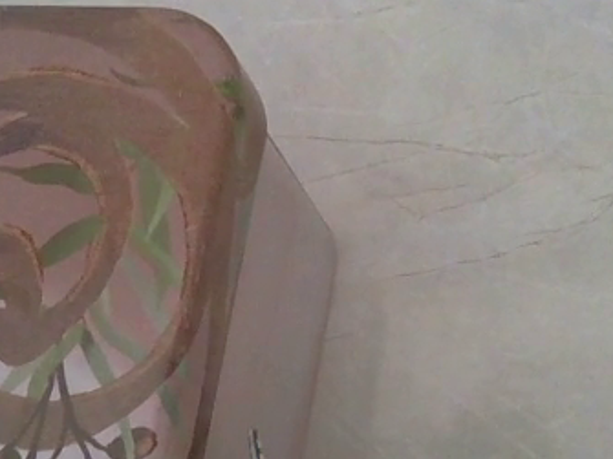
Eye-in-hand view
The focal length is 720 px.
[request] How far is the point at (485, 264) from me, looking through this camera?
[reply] 16.6 centimetres
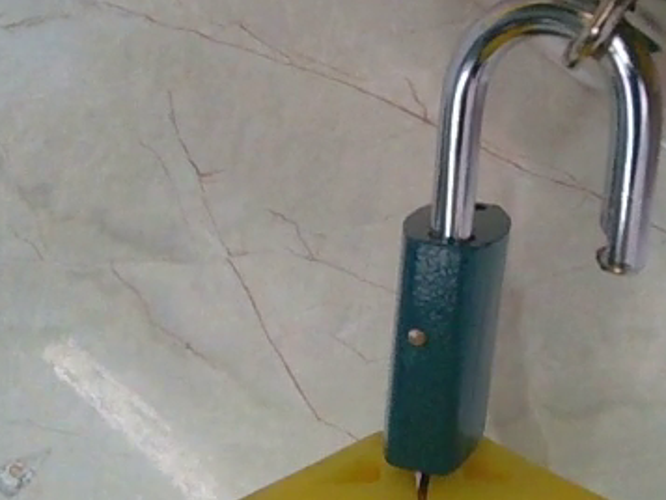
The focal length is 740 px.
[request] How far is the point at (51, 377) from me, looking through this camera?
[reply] 13.3 centimetres
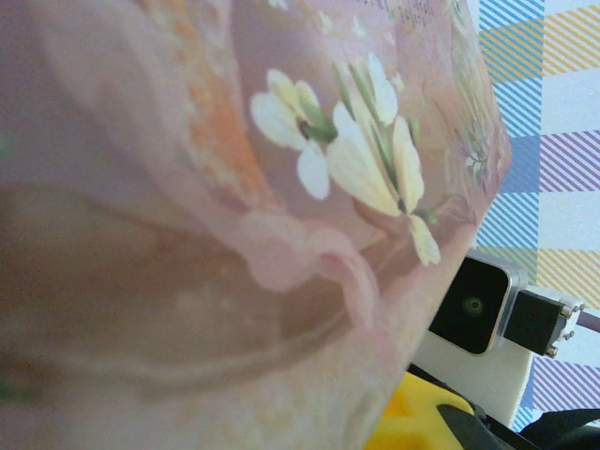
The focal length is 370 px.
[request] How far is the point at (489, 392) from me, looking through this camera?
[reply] 16.1 centimetres
